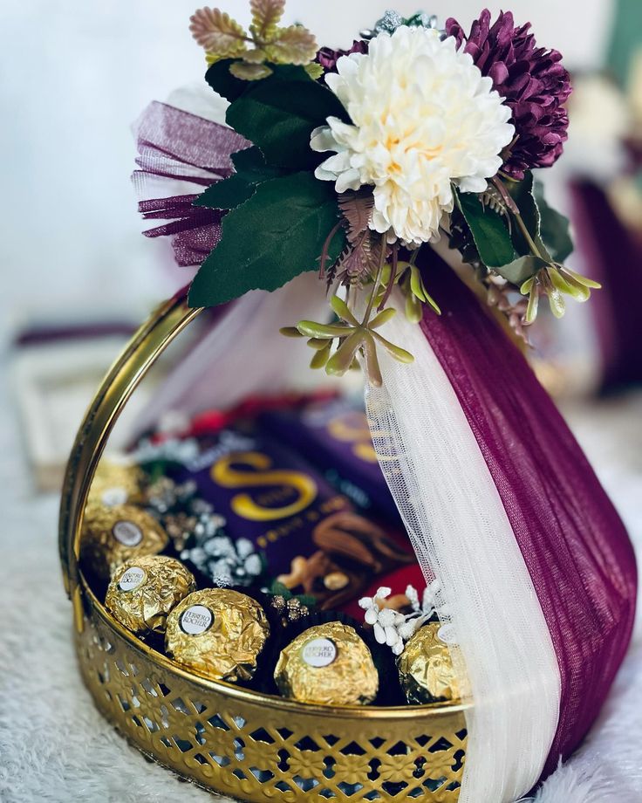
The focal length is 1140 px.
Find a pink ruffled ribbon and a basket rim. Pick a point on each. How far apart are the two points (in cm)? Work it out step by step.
Pink ruffled ribbon: pixel (177, 168), depth ~ 38.1 cm
Basket rim: pixel (263, 696), depth ~ 35.3 cm
Difference in the image plane ~ 17.1 cm
Depth difference = 38.1 - 35.3 = 2.8 cm
Distance = sqrt(difference in the image plane**2 + depth difference**2) = sqrt(17.1**2 + 2.8**2) = 17.3 cm
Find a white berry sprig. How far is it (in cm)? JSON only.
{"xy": [395, 620], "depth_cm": 37.2}
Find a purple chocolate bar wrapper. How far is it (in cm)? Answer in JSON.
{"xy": [262, 492], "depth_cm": 48.2}
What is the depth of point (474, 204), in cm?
36.3
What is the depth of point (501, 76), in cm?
34.9
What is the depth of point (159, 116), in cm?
38.0
